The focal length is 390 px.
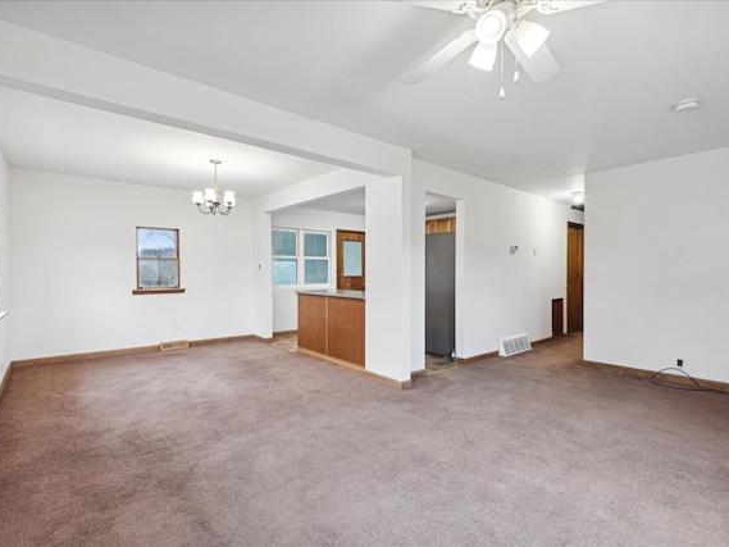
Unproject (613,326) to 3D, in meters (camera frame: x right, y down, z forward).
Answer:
(3.14, 0.66, 4.80)

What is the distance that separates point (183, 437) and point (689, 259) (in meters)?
5.31

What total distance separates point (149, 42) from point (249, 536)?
8.73 feet

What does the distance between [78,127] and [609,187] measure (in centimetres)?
580

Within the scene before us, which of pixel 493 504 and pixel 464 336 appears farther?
pixel 464 336

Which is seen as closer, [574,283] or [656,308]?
[656,308]

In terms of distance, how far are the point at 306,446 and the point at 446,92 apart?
2719mm

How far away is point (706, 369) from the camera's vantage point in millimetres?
4078

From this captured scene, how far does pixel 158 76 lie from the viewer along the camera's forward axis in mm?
2497

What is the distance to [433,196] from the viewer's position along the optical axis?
5.21 meters

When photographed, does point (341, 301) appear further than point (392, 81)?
Yes

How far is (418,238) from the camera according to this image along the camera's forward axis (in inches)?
179

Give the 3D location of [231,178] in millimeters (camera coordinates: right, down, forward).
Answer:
(-1842, -1314, 5376)

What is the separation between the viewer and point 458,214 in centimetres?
525

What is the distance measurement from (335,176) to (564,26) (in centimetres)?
326

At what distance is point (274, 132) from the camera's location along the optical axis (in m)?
3.04

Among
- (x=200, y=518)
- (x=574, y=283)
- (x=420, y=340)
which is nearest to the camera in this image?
(x=200, y=518)

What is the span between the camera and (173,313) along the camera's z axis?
6.18 meters

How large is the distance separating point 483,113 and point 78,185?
17.7ft

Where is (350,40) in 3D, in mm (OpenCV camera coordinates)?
(-76, -1293, 2139)

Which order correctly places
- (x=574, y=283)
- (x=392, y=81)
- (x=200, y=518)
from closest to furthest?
(x=200, y=518)
(x=392, y=81)
(x=574, y=283)

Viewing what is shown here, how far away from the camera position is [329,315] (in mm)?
5315

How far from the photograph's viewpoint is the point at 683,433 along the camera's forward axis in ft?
9.61
